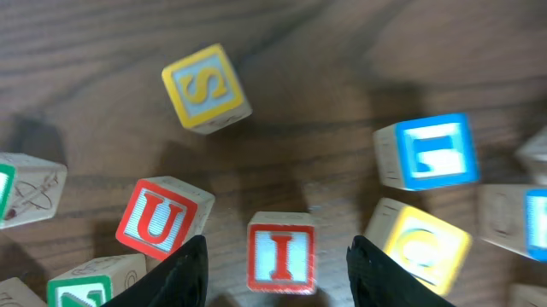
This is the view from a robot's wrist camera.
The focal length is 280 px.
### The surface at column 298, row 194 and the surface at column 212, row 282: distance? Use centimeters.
6.7 cm

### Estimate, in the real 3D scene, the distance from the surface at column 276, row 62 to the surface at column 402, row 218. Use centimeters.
10.3 cm

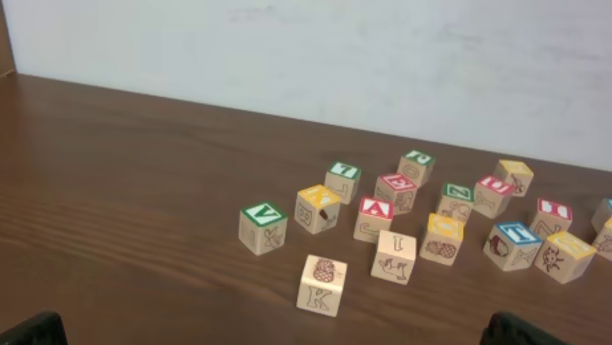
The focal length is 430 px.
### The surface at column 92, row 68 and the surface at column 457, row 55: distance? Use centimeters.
52.4 cm

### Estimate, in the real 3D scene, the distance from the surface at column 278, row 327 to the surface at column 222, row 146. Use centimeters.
27.9 cm

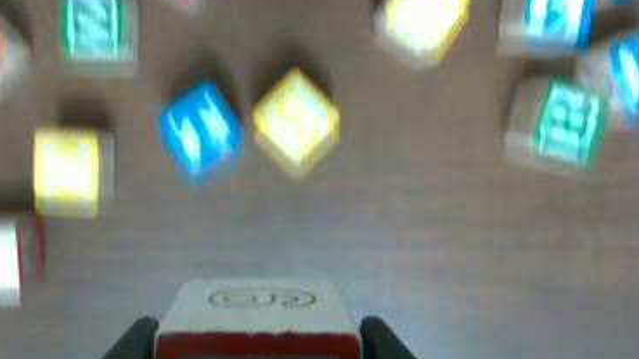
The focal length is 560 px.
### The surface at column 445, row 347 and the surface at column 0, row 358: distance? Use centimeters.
23.7 cm

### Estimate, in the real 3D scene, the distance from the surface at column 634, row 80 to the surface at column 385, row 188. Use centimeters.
12.2 cm

